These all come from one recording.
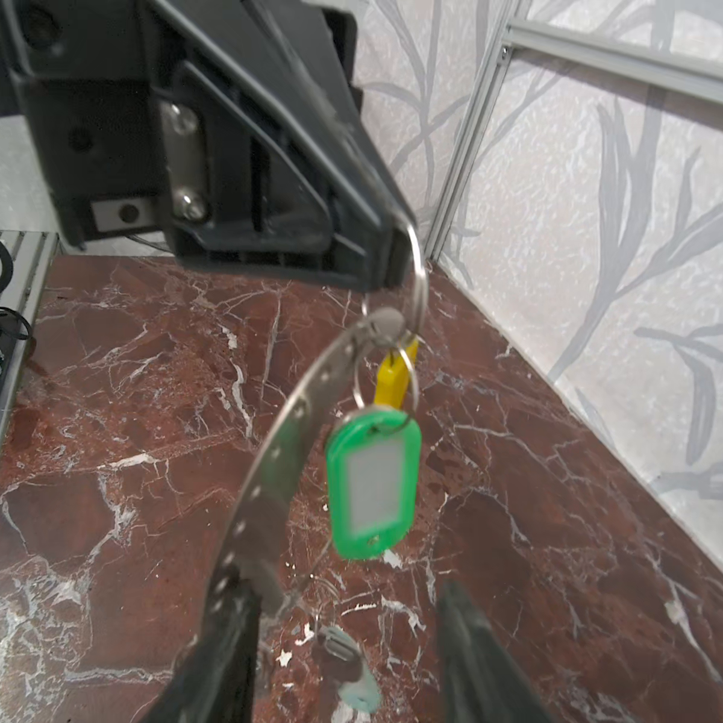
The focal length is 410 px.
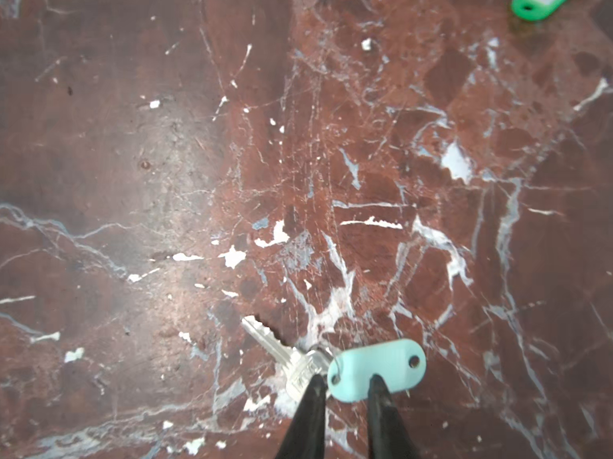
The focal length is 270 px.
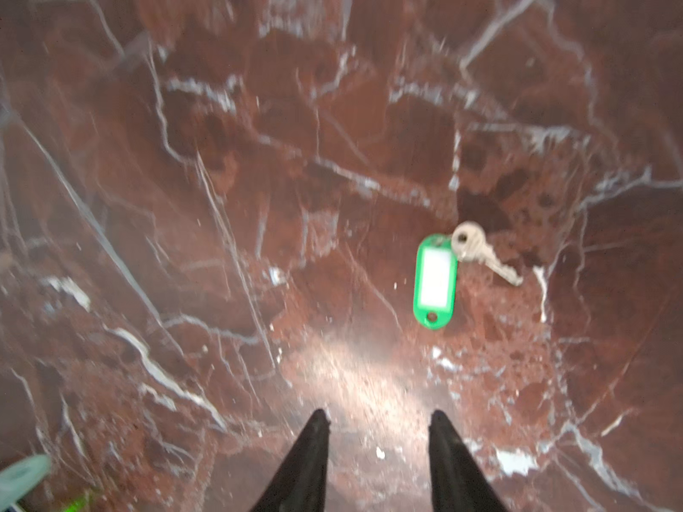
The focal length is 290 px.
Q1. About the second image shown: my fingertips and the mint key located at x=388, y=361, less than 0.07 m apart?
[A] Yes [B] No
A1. A

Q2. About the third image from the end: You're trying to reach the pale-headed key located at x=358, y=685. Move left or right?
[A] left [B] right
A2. B

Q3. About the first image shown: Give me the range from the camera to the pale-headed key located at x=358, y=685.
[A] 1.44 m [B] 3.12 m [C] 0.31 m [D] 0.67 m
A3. C

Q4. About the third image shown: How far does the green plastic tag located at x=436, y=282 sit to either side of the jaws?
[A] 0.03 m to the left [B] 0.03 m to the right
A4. B

